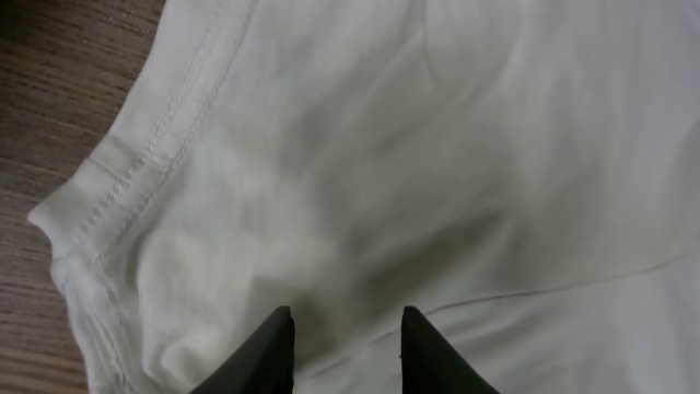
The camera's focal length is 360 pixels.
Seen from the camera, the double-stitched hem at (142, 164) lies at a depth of 10 cm.
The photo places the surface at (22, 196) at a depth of 10 cm.
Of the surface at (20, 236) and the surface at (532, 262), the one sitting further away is the surface at (532, 262).
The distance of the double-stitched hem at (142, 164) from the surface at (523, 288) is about 15 cm.
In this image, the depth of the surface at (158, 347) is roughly 12 cm.
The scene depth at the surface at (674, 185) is 15 cm.
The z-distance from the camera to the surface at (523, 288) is 15 cm.
